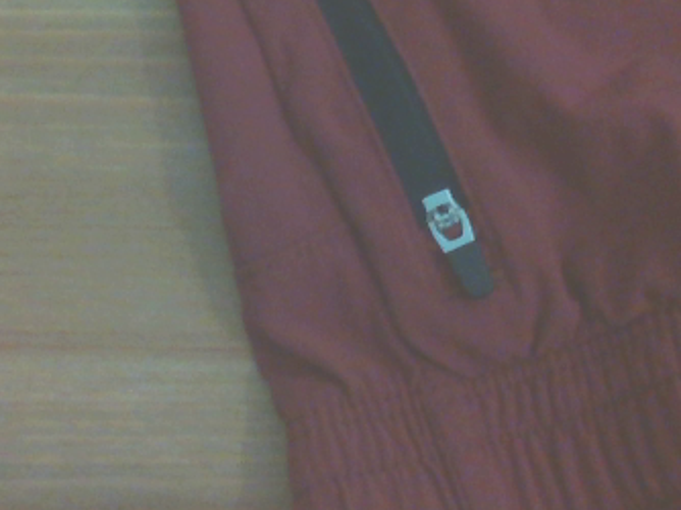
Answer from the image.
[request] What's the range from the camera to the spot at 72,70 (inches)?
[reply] about 9.6 inches
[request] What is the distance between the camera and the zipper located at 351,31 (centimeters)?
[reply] about 23.8 centimeters
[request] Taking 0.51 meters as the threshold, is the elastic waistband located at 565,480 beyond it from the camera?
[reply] nope
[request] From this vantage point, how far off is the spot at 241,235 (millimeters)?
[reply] about 236 millimeters
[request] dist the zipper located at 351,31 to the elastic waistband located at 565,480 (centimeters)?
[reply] about 9.2 centimeters
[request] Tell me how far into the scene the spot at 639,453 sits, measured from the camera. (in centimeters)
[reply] about 23.0 centimeters
